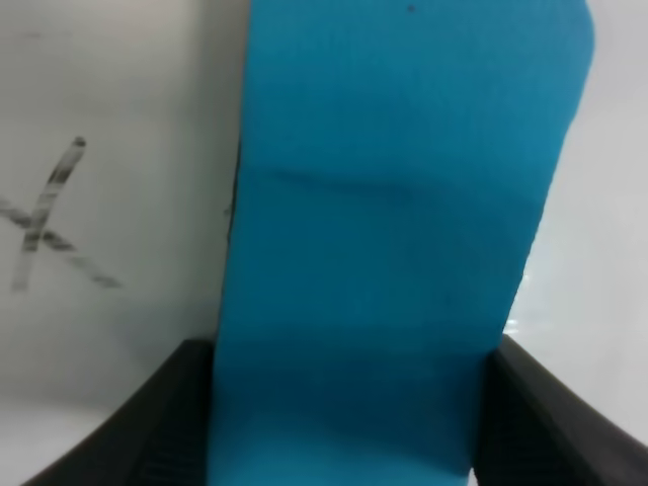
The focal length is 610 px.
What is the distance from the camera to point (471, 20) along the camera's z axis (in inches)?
3.75

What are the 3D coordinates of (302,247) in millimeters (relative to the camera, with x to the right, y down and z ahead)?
(-3, 0, 105)

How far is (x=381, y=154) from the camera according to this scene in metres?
0.101

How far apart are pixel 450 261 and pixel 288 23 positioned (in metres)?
0.048

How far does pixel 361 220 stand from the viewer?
0.341 feet

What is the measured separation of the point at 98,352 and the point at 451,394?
64 millimetres

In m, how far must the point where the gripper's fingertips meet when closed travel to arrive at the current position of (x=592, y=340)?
0.056

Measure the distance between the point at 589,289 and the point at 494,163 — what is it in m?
0.044

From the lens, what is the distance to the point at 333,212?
10.3 cm

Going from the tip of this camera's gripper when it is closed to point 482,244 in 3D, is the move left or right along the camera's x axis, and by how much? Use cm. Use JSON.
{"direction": "right", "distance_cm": 2.3}

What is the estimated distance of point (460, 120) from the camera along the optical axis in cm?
10.0

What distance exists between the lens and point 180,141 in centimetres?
10.8

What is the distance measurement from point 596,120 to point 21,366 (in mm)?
119

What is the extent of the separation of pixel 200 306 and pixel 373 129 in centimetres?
4.8

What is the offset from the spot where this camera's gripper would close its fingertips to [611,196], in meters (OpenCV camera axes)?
(0.053, -0.041, 0.003)

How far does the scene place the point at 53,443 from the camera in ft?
0.281

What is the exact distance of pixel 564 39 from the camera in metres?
0.097

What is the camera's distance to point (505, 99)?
0.327 feet

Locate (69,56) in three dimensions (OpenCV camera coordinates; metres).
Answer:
(-0.042, -0.032, 0.103)

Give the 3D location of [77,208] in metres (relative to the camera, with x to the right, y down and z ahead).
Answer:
(-0.044, -0.007, 0.110)

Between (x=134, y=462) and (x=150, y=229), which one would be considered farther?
(x=150, y=229)

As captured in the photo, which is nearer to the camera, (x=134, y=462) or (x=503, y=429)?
(x=134, y=462)
